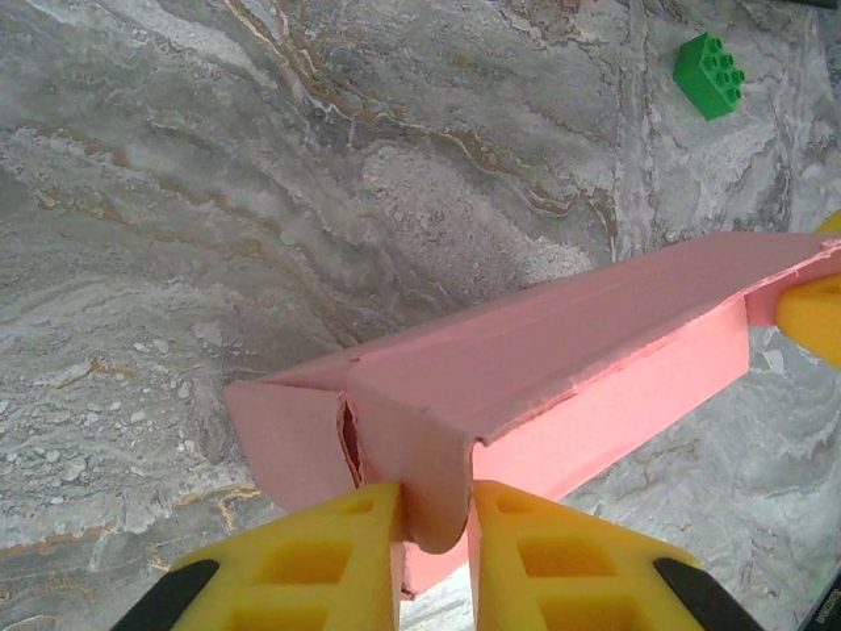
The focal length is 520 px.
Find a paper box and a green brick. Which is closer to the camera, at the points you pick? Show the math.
Paper box: at (552, 368), depth ≈ 9.0 cm
Green brick: at (710, 74), depth ≈ 34.2 cm
Depths: 9.0 < 34.2
Closer to the camera: paper box
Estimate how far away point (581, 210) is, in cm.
29.1
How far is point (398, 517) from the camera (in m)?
0.081
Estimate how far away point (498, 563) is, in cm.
6.2
